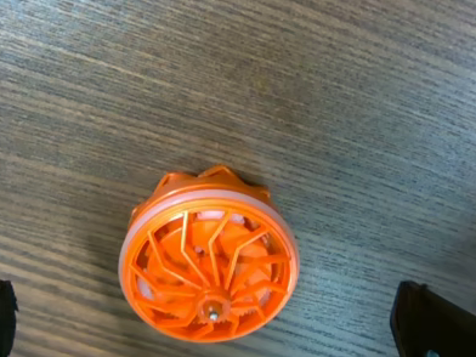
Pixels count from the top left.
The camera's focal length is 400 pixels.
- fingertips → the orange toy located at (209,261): 1.3 centimetres.
